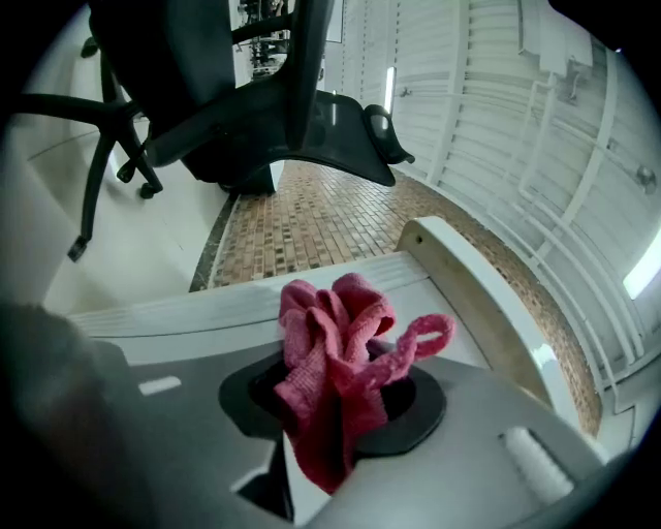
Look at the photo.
Prompt: In terms of distance to the camera, which is greater: the spot at pixel (194, 333) or the spot at pixel (296, 252)?
Response: The spot at pixel (296, 252).

Prompt: What is the depth value of the spot at pixel (239, 232)? (Unit: centimeters) A rough figure will do.
Response: Roughly 99 centimetres.

Prompt: Between the spot at pixel (332, 201) and the spot at pixel (451, 315), which is nearer the lens?
Response: The spot at pixel (451, 315).

Prompt: Based on this photo, what's the distance between the spot at pixel (332, 201) and the spot at pixel (471, 220)? (Unit: centimeters) A rough figure will do.
Response: Roughly 149 centimetres.

Prompt: Let me check the distance from the spot at pixel (451, 315) to the spot at pixel (296, 252). (Unit: centimeters) A rough figure will do.
Response: Roughly 81 centimetres.

Prompt: In this picture, how far from the camera is the spot at pixel (333, 183)? (Unit: centimeters) A rough figure will do.
Response: Roughly 172 centimetres.

Prompt: Compute the depth of the spot at pixel (471, 220) in camera coordinates. (Unit: centimeters) A rough figure will do.
Response: Roughly 131 centimetres.

Prompt: what's the real distance the spot at pixel (333, 183) to the spot at pixel (239, 232)
(Unit: centimeters) A rough figure will do.
Response: Roughly 121 centimetres.

